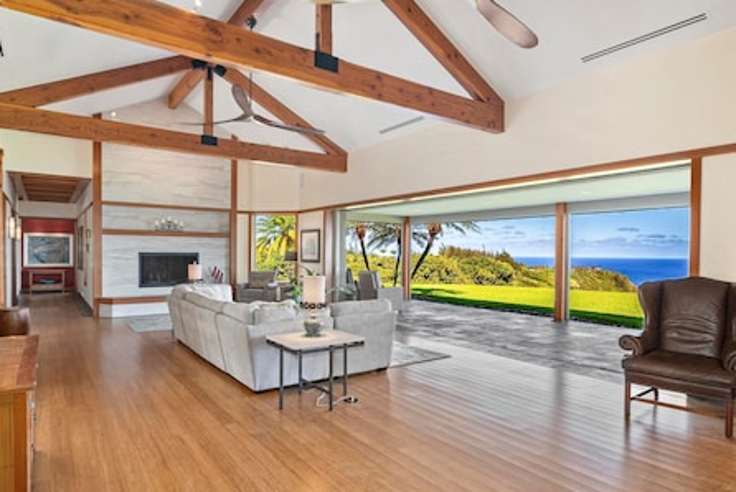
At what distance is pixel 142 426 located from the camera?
142 inches

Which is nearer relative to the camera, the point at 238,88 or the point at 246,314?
the point at 246,314

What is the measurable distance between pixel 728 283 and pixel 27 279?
1583 centimetres

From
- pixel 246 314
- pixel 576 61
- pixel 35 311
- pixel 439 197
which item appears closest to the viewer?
pixel 246 314

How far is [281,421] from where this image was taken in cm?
374

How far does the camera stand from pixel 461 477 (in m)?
2.86

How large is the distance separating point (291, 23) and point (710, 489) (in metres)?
6.47

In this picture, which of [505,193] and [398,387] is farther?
[505,193]

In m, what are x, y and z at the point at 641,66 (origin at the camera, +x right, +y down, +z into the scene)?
(2.82, -1.85, 4.86)

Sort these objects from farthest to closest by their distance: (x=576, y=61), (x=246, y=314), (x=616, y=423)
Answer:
1. (x=576, y=61)
2. (x=246, y=314)
3. (x=616, y=423)

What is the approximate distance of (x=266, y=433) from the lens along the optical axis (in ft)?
11.5

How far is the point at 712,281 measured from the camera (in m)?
4.12

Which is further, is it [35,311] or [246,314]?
[35,311]

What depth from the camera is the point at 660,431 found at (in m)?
3.64

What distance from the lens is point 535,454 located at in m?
3.20

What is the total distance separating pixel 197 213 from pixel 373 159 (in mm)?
4342

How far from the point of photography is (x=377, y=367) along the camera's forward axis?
207 inches

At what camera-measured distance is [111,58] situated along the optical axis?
22.5 feet

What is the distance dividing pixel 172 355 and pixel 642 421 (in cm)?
518

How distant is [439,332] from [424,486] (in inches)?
207

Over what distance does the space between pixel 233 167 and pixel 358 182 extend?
10.6ft

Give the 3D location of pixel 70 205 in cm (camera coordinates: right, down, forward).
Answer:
(-903, -122, 1419)

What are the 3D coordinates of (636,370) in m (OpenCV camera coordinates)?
(2.21, 1.03, 3.88)
